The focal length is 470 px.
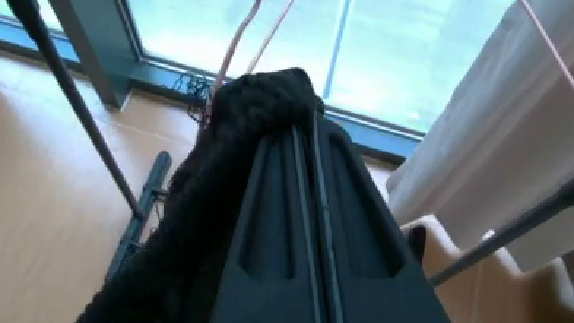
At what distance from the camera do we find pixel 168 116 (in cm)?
136.6

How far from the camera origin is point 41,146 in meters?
1.29

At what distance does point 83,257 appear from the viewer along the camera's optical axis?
118.1 cm

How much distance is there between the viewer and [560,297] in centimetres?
125.7

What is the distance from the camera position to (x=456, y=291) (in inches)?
48.97

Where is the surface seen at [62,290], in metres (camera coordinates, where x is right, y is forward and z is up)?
(-0.557, 1.146, -0.318)

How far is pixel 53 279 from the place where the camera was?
3.782 ft

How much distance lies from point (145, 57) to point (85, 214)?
50.0cm

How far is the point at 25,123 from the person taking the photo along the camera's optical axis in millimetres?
1314

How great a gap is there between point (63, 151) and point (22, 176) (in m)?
0.12

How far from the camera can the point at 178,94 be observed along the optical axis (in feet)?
4.47

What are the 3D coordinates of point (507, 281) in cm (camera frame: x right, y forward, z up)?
(58.0, 126.3, -31.5)

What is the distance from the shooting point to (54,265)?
1.17 metres

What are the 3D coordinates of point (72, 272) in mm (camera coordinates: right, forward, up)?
(-540, 1165, -279)
